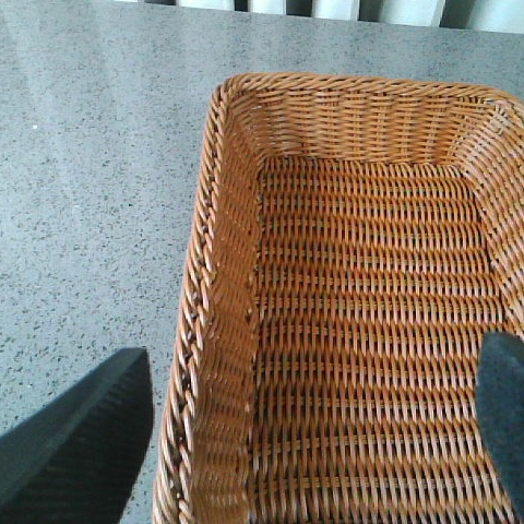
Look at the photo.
In camera coordinates, the brown wicker basket at 384,221 has a depth of 39.9 cm.
Laterally, the brown wicker basket at 384,221 lies away from the gripper tips by 4.7 cm to the right.
